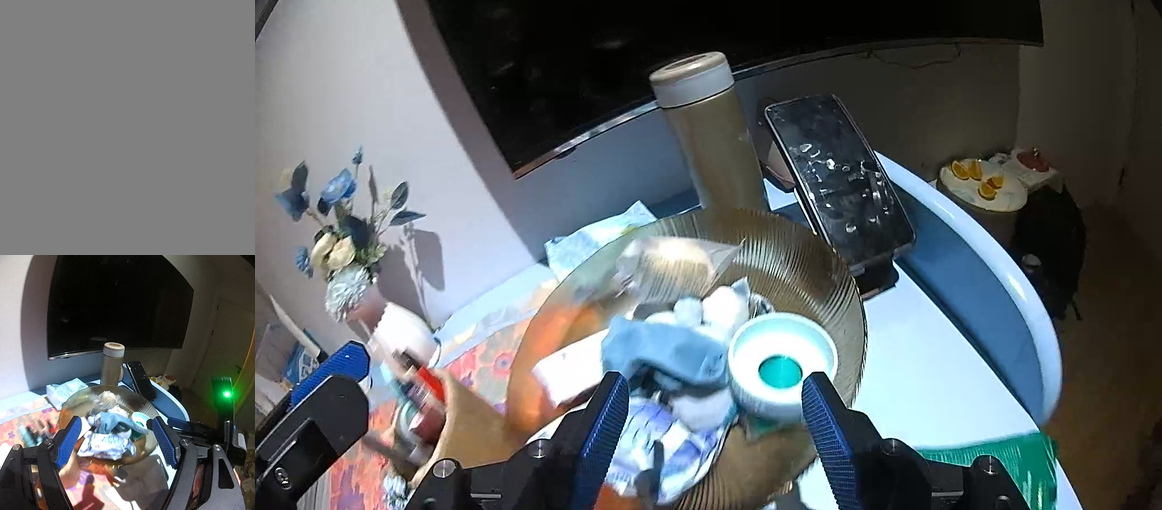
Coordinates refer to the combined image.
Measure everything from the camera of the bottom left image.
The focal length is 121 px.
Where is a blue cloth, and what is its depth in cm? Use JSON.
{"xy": [111, 421], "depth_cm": 26.6}
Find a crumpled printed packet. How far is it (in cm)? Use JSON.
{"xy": [105, 444], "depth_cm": 24.0}
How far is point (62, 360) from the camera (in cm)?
44.8
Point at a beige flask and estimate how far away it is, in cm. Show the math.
Location: (112, 365)
Opposite edges: (102, 363), (122, 365)
Size in the image = √((122 − 102)² + (365 − 363)²) = 20 px
True size ≈ 7.0 cm
Depth = focal length × true size ÷ size in the image = 121 × 7.0 ÷ 20 = 42.4 cm
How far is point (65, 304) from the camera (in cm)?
25.4
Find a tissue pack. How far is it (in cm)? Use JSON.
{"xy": [64, 392], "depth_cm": 35.4}
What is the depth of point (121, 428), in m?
0.275
